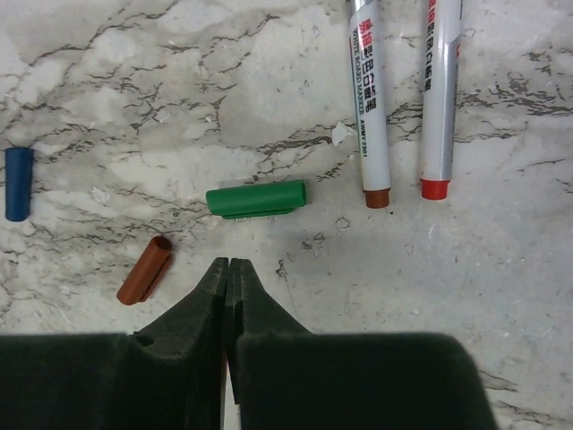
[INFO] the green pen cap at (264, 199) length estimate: 4.2 centimeters.
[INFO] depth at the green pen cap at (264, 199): 16.1 centimeters.
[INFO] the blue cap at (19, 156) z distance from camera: 19.6 centimeters.
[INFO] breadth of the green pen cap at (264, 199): 1.4 centimeters.
